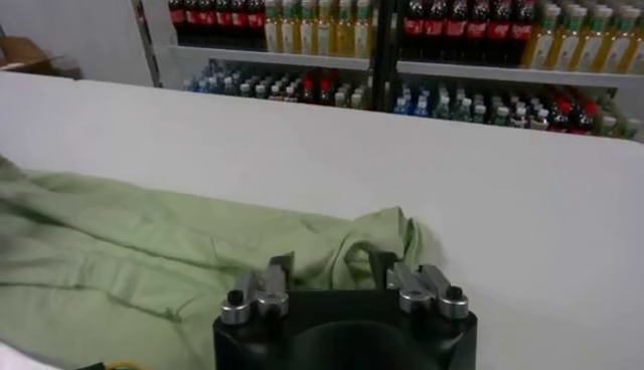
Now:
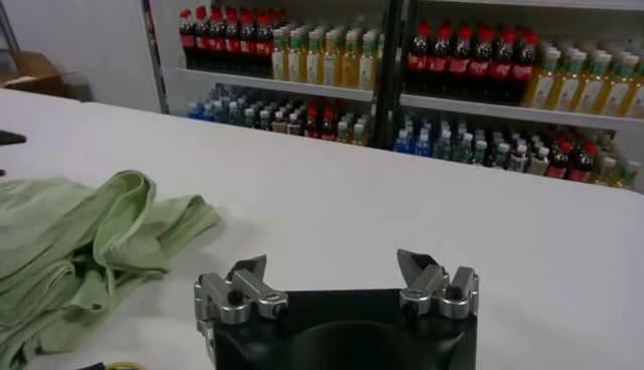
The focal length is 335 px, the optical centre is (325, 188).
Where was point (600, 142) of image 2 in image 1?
[600, 101]
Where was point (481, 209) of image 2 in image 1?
[480, 165]
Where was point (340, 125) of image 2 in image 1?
[337, 96]
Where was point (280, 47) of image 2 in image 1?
[272, 18]
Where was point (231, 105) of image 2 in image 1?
[226, 80]
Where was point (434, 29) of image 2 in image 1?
out of view
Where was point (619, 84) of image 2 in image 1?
[620, 40]
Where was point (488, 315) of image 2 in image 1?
[488, 260]
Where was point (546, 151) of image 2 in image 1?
[546, 113]
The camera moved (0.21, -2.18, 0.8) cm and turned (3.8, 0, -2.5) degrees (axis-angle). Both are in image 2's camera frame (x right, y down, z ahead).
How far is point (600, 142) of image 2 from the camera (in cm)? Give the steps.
Match in image 1: (600, 101)
Lens distortion: small
Corrected for the turn = (600, 101) rotated by (-3.8, 0, 2.5) degrees = (599, 136)
Disparity in y = 136 - 142 = -6 px, too small to triangulate
Depth by eye: about 126.9 cm
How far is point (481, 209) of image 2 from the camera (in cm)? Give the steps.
Match in image 1: (480, 165)
Lens distortion: small
Corrected for the turn = (480, 165) rotated by (-3.8, 0, 2.5) degrees = (480, 194)
Disparity in y = 194 - 209 = -15 px
Pixels from centre = 194 - 188 = 6 px
Depth = (focal length * move down - pixels from centre * move ahead) / disparity = (335 * (-2.18) - 6 * 0.8) / (-15) = (-730.3 - 4.8) / (-15) = -735.1 / (-15) = 49.0 cm
